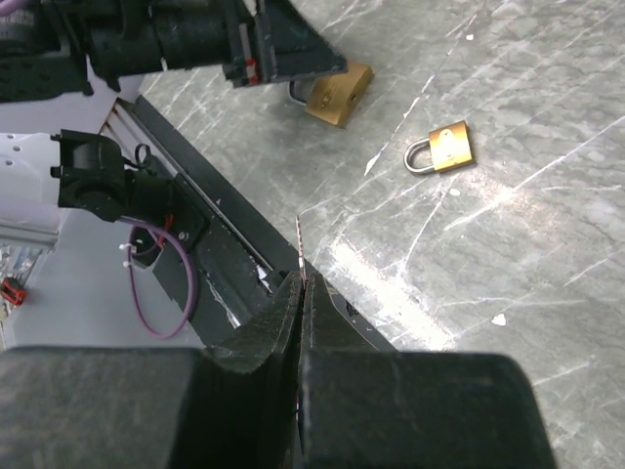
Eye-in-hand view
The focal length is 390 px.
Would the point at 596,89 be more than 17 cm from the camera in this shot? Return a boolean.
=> True
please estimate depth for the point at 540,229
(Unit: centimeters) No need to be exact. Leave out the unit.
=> 28
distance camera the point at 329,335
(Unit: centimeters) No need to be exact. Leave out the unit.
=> 9
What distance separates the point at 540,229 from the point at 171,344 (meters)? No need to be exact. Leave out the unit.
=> 0.42
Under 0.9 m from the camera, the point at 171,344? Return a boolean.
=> True
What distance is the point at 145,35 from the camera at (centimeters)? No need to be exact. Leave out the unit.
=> 30
